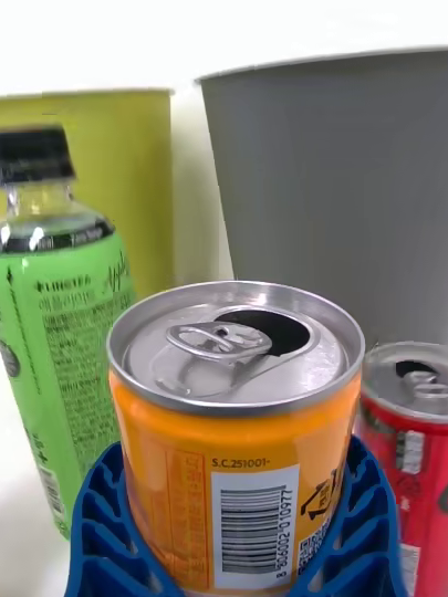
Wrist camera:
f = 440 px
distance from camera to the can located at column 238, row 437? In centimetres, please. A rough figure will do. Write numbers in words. Eight centimetres
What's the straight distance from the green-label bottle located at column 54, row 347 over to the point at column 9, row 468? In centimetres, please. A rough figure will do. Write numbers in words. Sixteen centimetres
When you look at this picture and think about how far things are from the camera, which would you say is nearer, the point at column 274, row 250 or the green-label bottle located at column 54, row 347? The green-label bottle located at column 54, row 347
